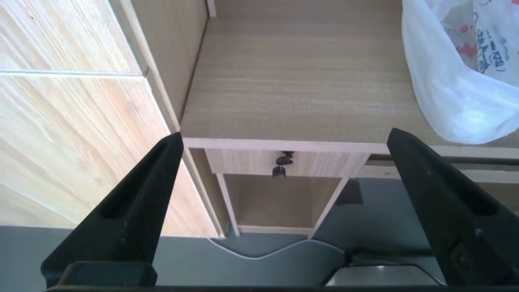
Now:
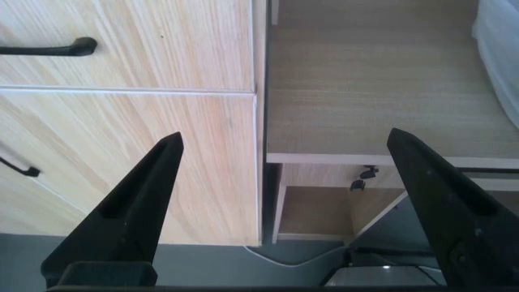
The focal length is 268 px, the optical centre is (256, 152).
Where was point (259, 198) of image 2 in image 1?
[197, 185]
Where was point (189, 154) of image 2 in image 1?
[110, 139]
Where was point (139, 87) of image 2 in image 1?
[32, 69]
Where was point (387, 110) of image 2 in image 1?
[305, 98]
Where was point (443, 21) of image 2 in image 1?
[381, 15]
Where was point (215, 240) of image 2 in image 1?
[174, 231]
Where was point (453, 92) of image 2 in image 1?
[375, 81]
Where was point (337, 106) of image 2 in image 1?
[257, 94]
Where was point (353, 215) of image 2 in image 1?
[312, 208]
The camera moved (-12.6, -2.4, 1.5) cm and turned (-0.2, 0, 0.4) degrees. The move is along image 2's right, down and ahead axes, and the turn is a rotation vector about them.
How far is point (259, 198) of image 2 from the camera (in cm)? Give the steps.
Match in image 1: (197, 185)
Lens distortion: small
With the camera's turn undone = (197, 185) rotated by (0.2, 0, -0.4) degrees = (197, 184)
Parallax in x = 197 - 259 = -62 px
Pixels from centre = 197 - 256 = -59 px
Depth = (focal length * move right - pixels from centre * move ahead) / parallax = (268 * (-12.6) - (-59) * 1.5) / (-62) = (-3376.8 - (-88.5)) / (-62) = -3288.3 / (-62) = 53.0 cm
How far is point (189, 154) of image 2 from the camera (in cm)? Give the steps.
Match in image 1: (110, 139)
Lens distortion: small
With the camera's turn undone = (110, 139) rotated by (0.2, 0, -0.4) degrees = (110, 139)
Parallax in x = 110 - 189 = -79 px
Pixels from centre = 110 - 256 = -146 px
Depth = (focal length * move right - pixels from centre * move ahead) / parallax = (268 * (-12.6) - (-146) * 1.5) / (-79) = (-3376.8 - (-219)) / (-79) = -3157.8 / (-79) = 40.0 cm
